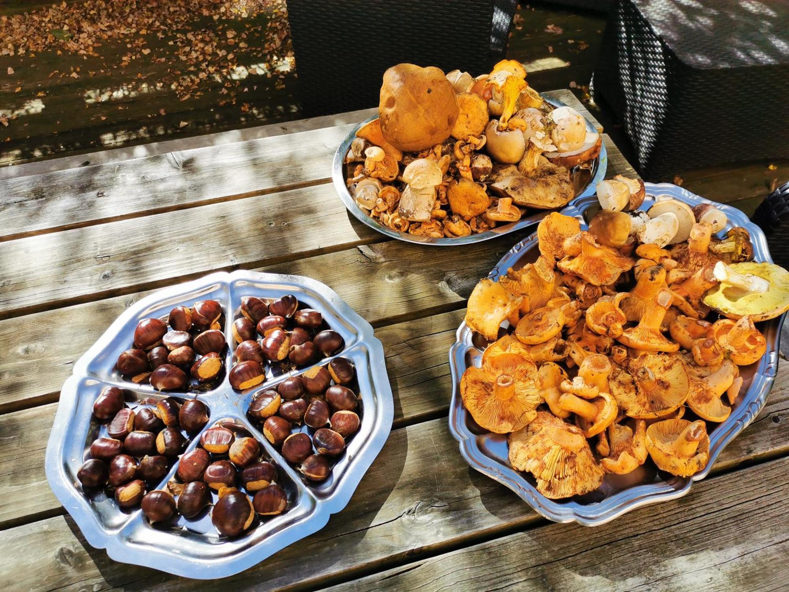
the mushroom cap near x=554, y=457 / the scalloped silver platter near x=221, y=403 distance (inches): 13.2
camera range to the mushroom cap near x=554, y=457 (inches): 24.9
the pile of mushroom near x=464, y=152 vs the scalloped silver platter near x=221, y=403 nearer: scalloped silver platter
